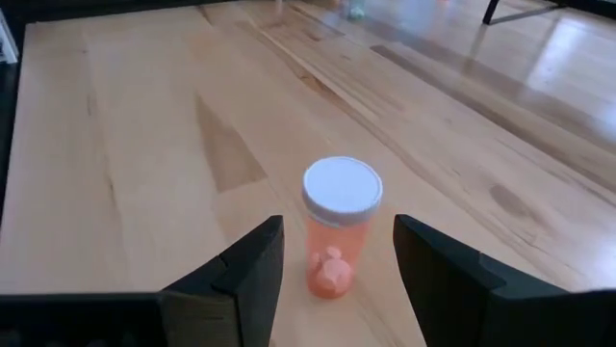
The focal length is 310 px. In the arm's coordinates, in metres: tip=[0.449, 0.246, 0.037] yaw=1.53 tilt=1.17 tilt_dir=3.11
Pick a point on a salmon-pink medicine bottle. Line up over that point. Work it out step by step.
Salmon-pink medicine bottle: pixel (341, 226)
Going straight down, the gripper lands at: (343, 225)
Offset right in the image ≈ -0.002 m
Offset up in the image ≈ -0.007 m
Image right, in the arm's axes = (cos(yaw), sin(yaw)) = (cos(1.53), sin(1.53)) = (0.041, 0.999)
Image up, in the arm's axes = (-sin(yaw), cos(yaw)) = (-0.999, 0.041)
Move = offset right * image right + offset up * image up = -0.002 * (0.041, 0.999) + (-0.007) * (-0.999, 0.041) = (0.007, -0.002) m
Target = tip + move = (0.449, 0.246) + (0.007, -0.002) = (0.456, 0.244) m
Distance to move = sqrt(0.007^2 + (-0.002)^2) = 0.007 m
Lined up already (within 0.02 m)? 0.007 < 0.02, so yes
